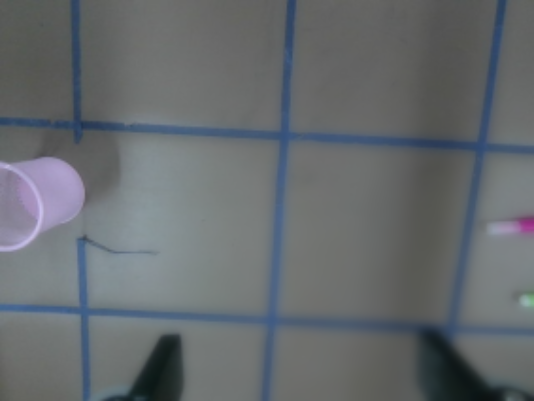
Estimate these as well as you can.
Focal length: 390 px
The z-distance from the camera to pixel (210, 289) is 50.3 cm.
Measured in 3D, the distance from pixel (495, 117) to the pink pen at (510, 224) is 13.4 cm.
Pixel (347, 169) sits 47.4 cm from the camera.
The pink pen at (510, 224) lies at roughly 47.8 cm from the camera.
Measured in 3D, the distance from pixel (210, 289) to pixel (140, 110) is 23.9 cm.
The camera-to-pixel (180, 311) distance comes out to 50.9 cm.
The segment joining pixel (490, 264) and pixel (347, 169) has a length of 22.5 cm.
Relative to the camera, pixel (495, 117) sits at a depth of 46.2 cm.
